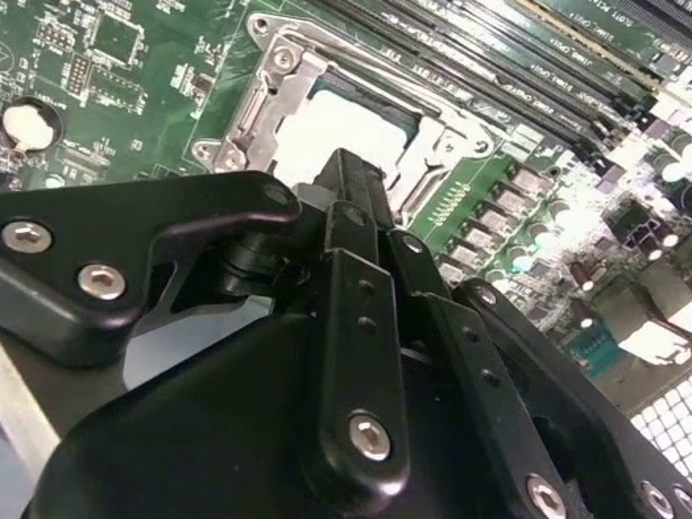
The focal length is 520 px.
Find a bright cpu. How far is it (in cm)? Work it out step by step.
Position in the image: (343, 124)
Edges: (277, 141), (398, 127)
Span in the image = √((398 - 277)² + (141 - 127)²) = 122 px
Actual span ≈ 4.6 cm
Distance from the camera = focal length × actual span / span in the image = 520 × 4.6 / 122 = 19.6 cm
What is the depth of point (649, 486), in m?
0.079
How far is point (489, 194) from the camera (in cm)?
21.5
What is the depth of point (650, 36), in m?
0.178
